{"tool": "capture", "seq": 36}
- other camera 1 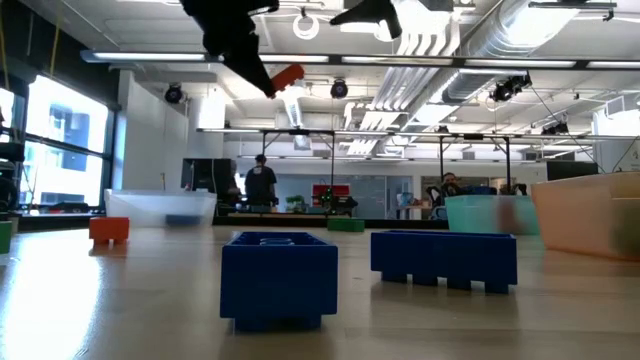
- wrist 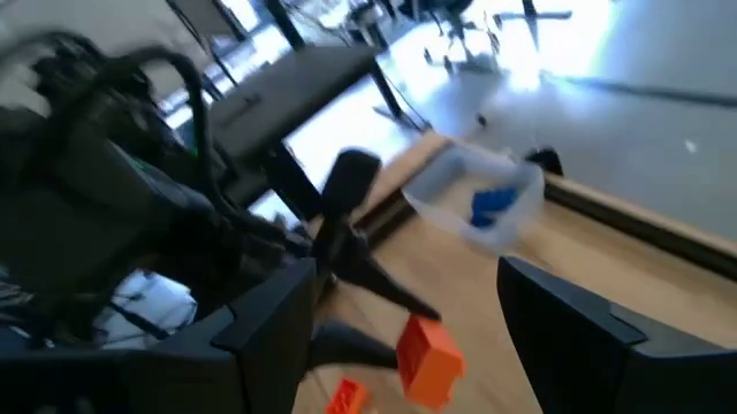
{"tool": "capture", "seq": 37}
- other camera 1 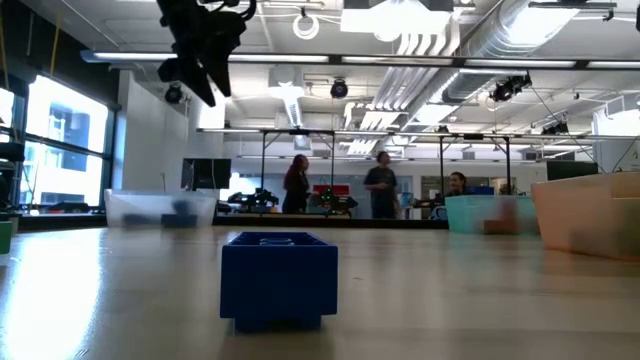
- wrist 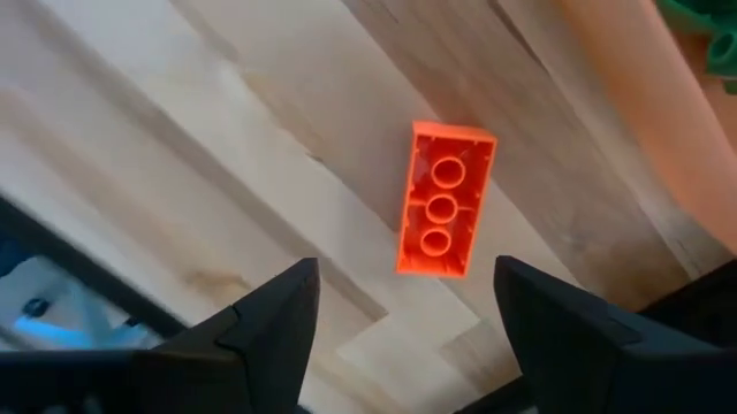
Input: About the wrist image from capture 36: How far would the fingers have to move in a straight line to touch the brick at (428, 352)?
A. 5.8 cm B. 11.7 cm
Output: B
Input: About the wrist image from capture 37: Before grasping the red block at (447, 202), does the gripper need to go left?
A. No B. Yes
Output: A
